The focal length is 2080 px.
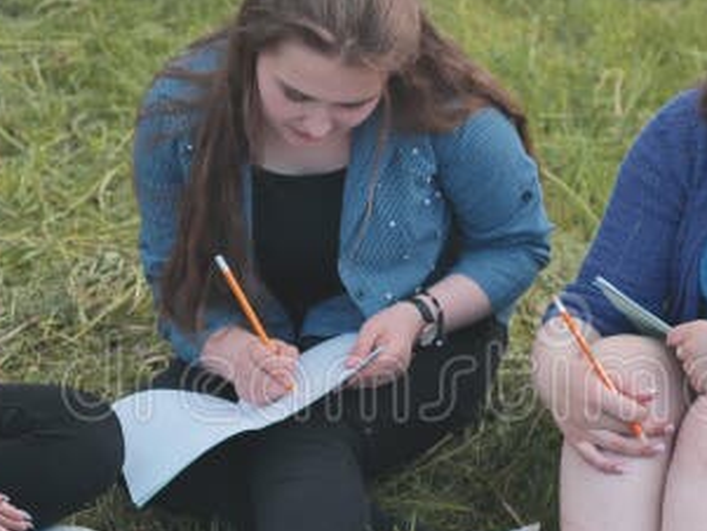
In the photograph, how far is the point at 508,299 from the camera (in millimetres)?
3701

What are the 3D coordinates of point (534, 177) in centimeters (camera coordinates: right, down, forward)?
(32, -16, 367)

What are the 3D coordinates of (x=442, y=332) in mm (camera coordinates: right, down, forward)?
(156, 117, 3628)

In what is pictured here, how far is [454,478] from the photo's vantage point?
12.4 feet

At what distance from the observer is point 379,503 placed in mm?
3669

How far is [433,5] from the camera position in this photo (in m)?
5.94

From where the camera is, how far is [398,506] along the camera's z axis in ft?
12.1

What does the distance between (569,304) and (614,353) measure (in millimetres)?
209

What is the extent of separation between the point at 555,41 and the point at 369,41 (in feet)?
8.35

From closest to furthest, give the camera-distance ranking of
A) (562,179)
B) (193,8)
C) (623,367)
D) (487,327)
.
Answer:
(623,367)
(487,327)
(562,179)
(193,8)

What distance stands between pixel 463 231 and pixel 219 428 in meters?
0.63

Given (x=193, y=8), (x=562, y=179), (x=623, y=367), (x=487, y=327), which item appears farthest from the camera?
(x=193, y=8)

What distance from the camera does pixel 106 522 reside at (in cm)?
357

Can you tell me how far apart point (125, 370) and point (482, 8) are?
2.19 m

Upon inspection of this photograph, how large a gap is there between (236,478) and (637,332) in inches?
28.0

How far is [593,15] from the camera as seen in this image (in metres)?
5.91

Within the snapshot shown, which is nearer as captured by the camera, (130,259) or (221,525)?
(221,525)

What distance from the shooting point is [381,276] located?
3604mm

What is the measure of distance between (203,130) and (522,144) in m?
0.57

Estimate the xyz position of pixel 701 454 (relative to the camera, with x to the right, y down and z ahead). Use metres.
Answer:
(0.50, 0.27, 2.95)

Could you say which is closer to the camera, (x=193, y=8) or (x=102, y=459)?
(x=102, y=459)

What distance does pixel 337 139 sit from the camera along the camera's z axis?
361cm
